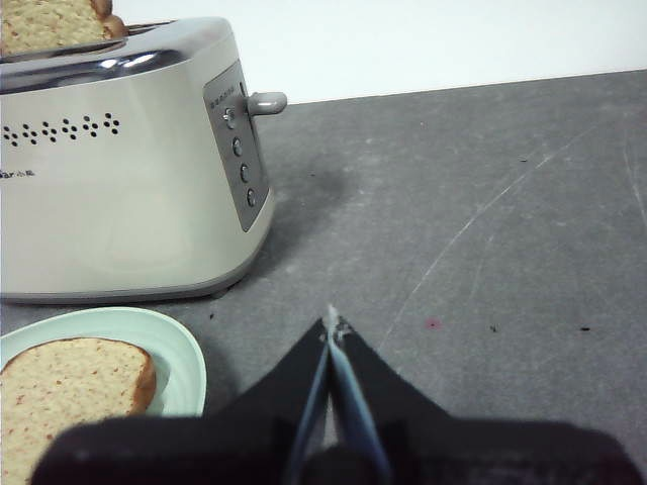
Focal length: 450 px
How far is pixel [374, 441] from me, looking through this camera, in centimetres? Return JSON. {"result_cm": 7.6}
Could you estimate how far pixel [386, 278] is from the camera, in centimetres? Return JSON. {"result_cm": 34.7}
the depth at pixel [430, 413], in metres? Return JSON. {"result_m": 0.081}
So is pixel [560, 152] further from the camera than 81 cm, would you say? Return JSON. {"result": false}
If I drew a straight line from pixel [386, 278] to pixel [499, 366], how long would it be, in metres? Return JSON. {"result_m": 0.108}
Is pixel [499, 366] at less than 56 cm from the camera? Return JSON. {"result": true}
